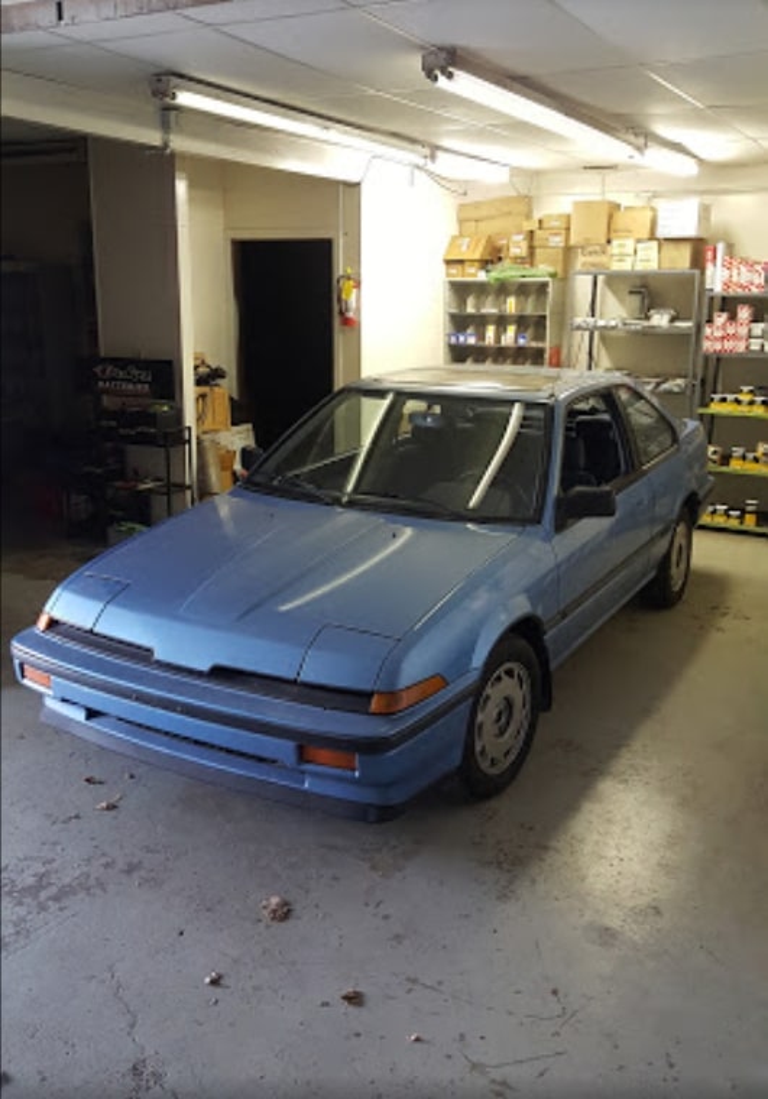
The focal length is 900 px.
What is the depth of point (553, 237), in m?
5.94
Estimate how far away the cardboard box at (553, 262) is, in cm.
595.7
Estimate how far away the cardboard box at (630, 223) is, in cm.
560.5
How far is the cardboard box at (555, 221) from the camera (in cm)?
591.8
